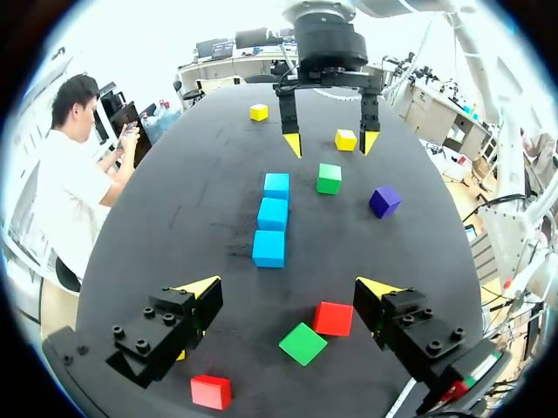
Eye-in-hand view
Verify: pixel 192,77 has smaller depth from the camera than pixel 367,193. No.
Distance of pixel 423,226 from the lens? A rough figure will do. 23 cm.
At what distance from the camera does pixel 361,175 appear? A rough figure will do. 28 cm.
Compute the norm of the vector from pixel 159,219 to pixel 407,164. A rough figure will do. 46 cm.
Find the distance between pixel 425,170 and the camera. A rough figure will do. 31 cm.
